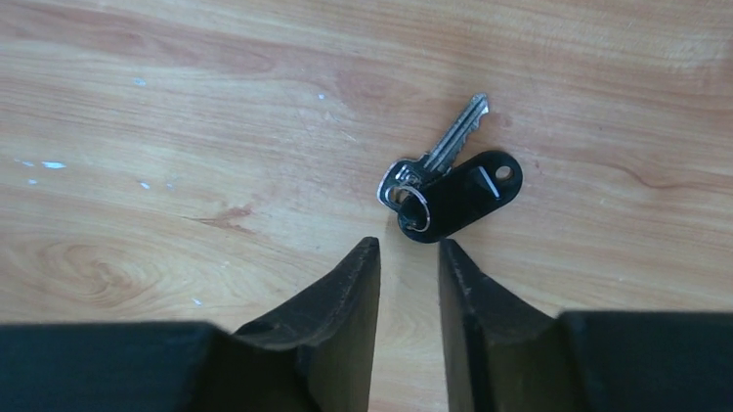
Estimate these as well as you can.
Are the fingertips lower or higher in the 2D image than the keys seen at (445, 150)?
Lower.
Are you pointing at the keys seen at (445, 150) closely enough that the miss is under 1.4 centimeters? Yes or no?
No.
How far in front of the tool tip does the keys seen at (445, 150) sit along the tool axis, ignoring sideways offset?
~3 centimeters.
